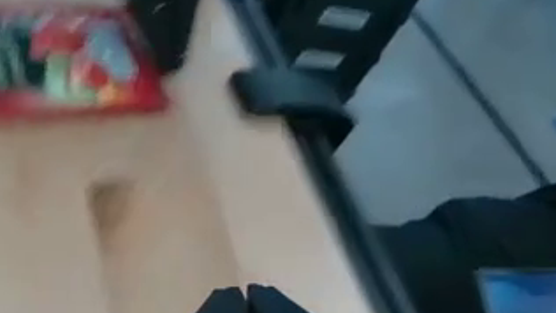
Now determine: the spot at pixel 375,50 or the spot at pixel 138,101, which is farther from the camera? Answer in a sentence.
The more distant is the spot at pixel 375,50.
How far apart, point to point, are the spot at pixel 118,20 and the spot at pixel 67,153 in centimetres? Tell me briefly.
Estimated: 8.9 centimetres.
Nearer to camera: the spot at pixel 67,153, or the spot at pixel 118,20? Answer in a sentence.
The spot at pixel 67,153 is closer.
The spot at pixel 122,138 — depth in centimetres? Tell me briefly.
Maybe 21.3 centimetres.
